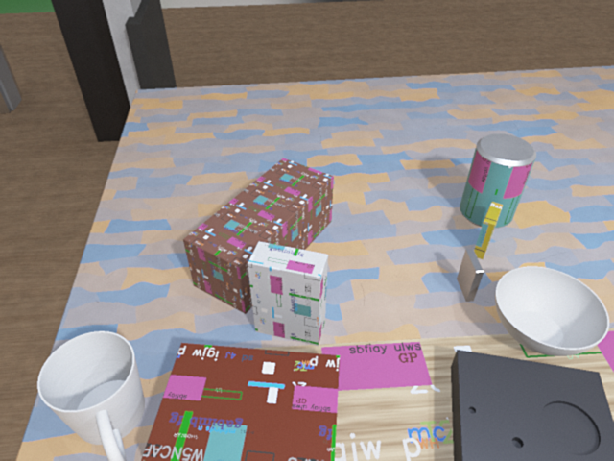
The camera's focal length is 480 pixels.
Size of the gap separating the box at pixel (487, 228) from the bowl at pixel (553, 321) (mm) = 63 mm
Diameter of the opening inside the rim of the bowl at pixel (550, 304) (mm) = 107 mm
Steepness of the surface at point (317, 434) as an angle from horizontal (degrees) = 0°
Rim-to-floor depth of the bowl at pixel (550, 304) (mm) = 44 mm
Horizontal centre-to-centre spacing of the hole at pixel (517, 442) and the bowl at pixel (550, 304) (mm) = 154 mm
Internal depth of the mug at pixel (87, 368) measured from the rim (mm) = 71 mm
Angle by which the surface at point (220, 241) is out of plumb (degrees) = 90°
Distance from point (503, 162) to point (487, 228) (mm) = 84 mm
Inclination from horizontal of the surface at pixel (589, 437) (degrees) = 0°
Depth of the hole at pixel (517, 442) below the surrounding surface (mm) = 6 mm
